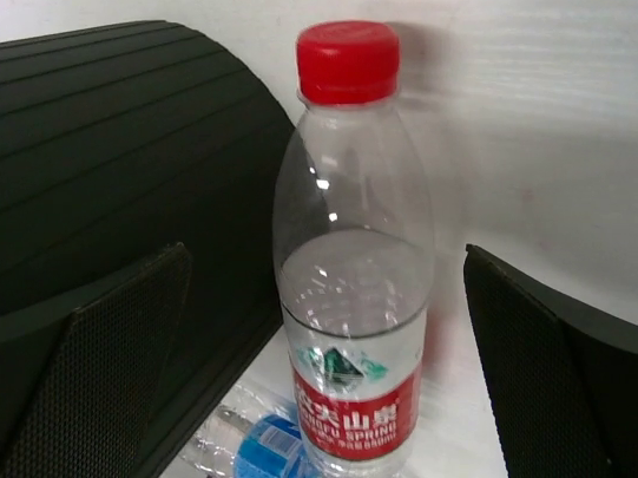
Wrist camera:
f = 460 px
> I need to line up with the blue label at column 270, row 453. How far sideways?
4.8 centimetres left.
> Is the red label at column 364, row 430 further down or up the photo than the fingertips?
Down.
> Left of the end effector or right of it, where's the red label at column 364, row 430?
Right.
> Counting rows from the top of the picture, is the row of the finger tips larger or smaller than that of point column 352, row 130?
Larger.
